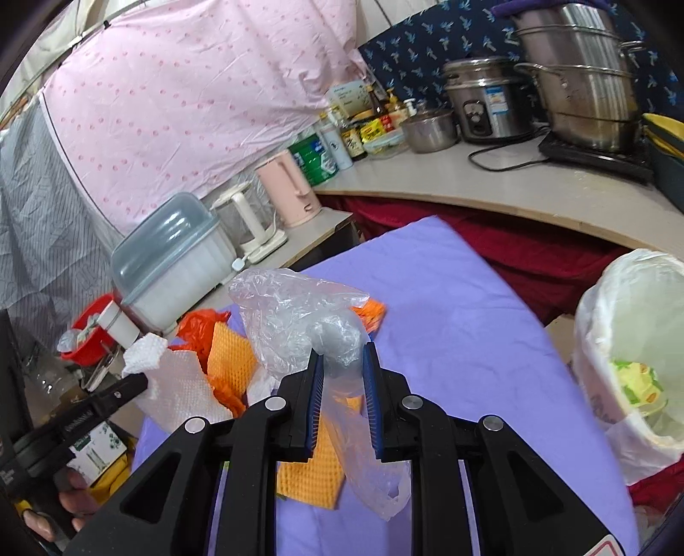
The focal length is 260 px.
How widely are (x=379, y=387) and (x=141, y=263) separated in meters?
0.81

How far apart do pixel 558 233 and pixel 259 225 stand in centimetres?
74.8

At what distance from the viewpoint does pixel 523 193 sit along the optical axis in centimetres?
36.3

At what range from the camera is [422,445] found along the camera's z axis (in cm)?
5.8

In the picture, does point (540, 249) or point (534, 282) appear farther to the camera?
point (534, 282)

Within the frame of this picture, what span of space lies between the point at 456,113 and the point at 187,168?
0.89 metres

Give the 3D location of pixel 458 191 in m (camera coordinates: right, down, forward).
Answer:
(0.223, -0.186, 0.458)

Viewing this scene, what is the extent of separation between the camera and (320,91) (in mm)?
932

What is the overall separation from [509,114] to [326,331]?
0.75 metres

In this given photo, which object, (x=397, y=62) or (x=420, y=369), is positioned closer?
(x=420, y=369)

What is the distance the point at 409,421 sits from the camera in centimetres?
7.2

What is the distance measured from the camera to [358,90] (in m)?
0.97

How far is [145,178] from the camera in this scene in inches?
25.87

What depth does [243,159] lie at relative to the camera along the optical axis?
0.85 metres

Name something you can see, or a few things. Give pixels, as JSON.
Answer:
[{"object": "orange waffle sheet", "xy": [312, 466]}, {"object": "crumpled clear plastic bag", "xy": [299, 312]}, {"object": "lined bin", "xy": [633, 342]}]

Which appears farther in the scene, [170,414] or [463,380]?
[463,380]

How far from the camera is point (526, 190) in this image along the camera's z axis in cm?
36.5

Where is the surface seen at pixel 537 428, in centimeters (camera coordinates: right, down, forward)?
(17.3, 12.6, 16.3)
